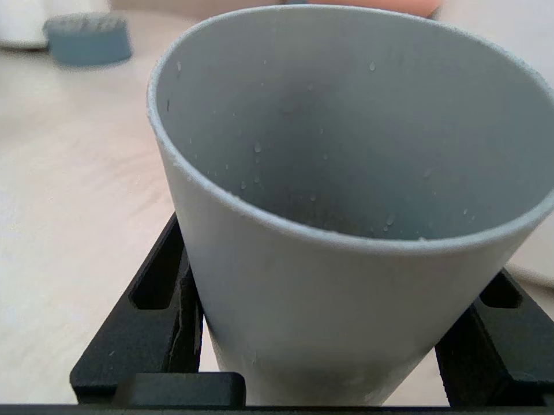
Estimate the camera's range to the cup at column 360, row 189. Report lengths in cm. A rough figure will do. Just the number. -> 12
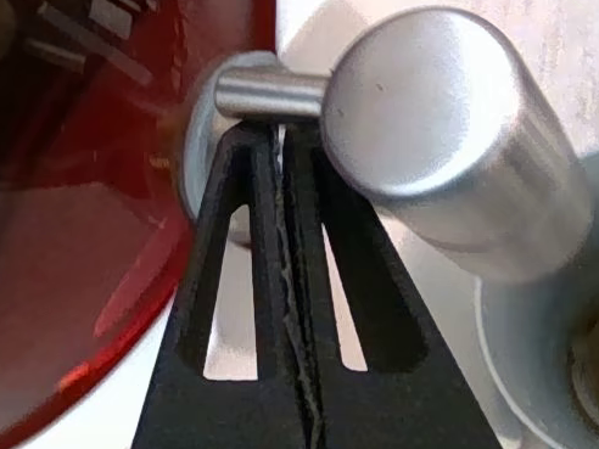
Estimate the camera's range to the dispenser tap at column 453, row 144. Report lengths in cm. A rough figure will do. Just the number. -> 9
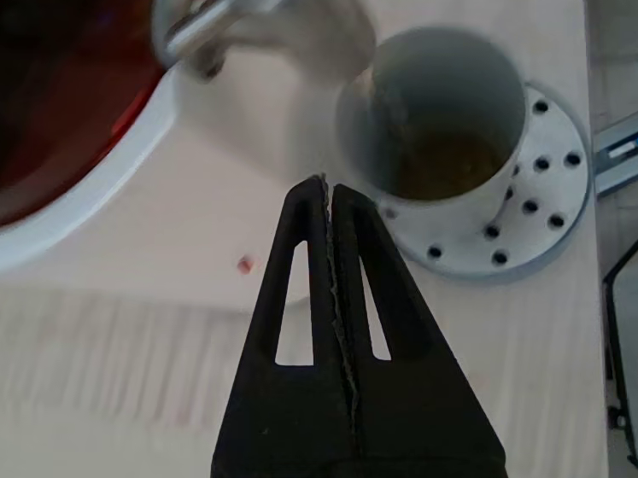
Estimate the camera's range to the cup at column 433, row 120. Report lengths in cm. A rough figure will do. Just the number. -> 29
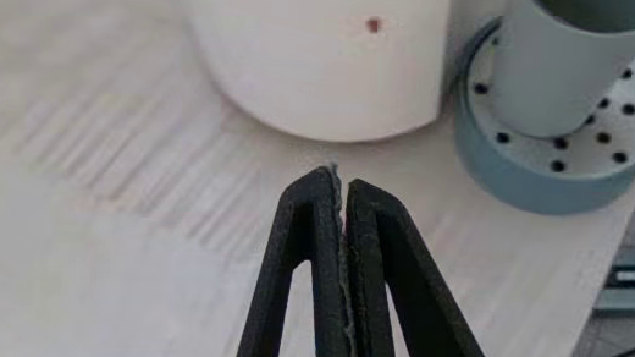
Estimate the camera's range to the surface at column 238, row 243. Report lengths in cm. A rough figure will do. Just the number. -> 50
